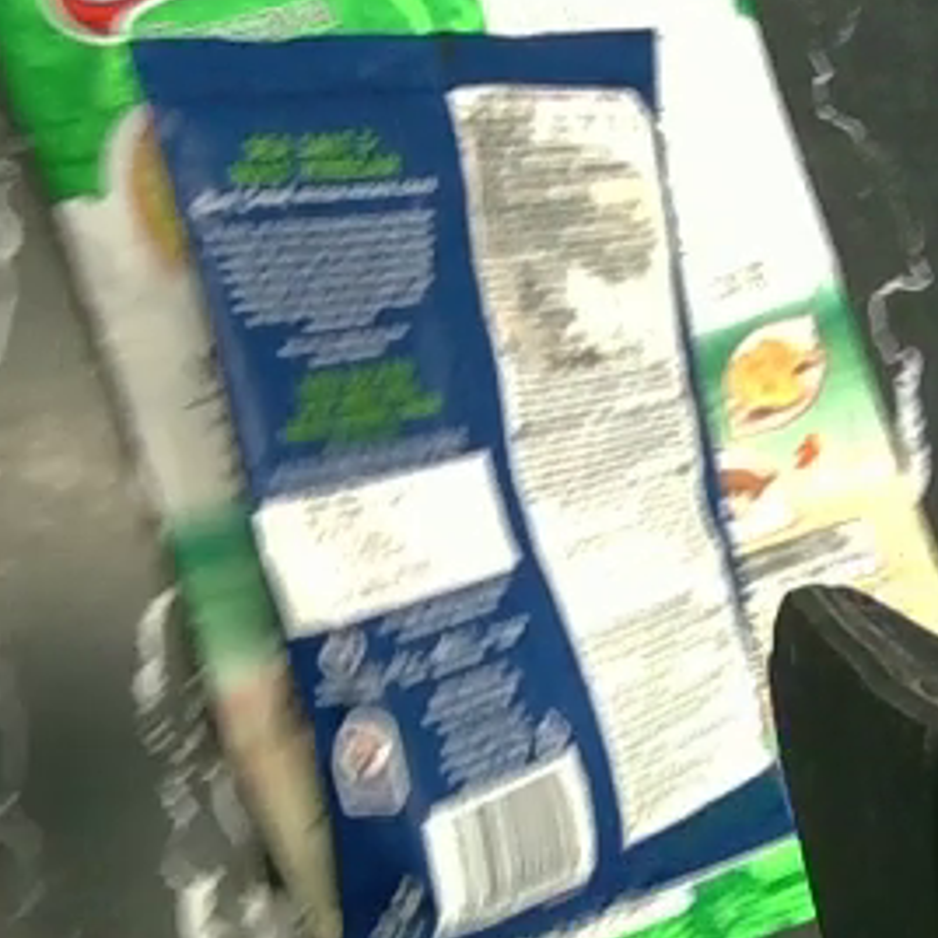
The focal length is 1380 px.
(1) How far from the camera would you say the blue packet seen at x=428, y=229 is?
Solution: 28.8 cm from the camera.
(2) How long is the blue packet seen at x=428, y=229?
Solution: 19.1 cm end to end.
